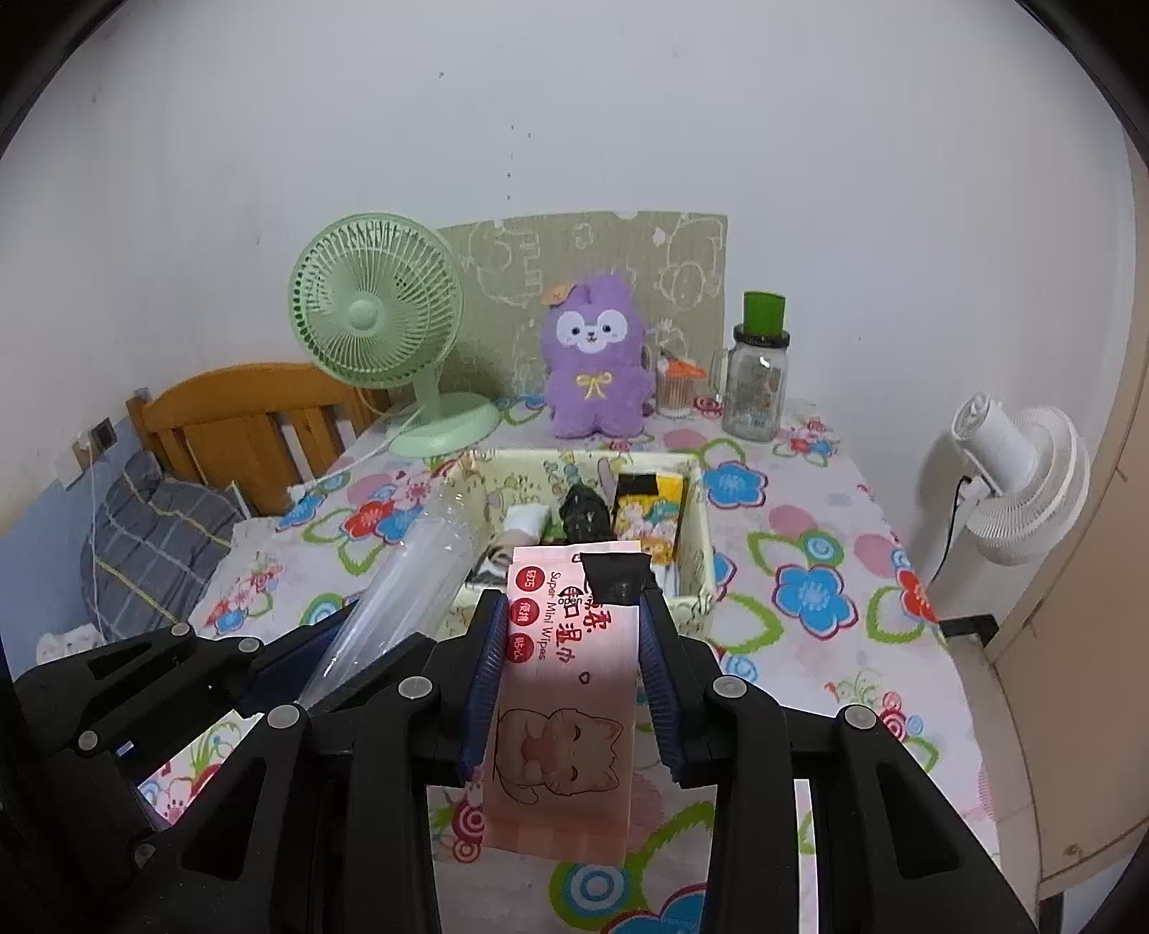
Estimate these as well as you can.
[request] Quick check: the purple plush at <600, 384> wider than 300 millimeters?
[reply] no
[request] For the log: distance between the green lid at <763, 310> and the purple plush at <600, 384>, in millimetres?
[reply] 220
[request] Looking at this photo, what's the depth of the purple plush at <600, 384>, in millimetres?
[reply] 534
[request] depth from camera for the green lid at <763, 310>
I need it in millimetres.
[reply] 449
